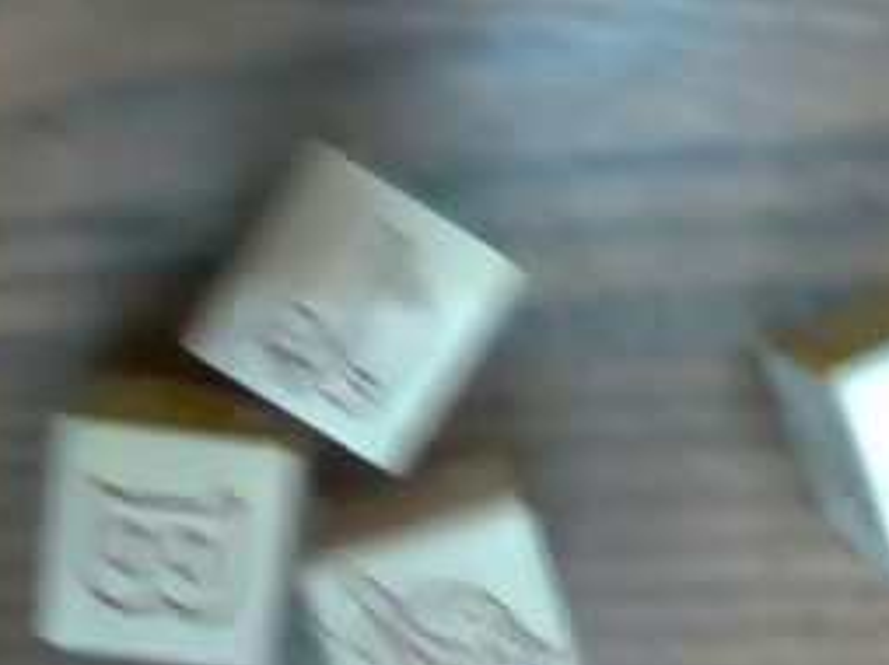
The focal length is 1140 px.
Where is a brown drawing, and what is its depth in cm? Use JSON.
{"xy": [162, 551], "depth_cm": 14.3}
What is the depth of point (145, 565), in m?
0.143
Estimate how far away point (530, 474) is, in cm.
17.2
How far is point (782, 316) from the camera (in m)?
0.168
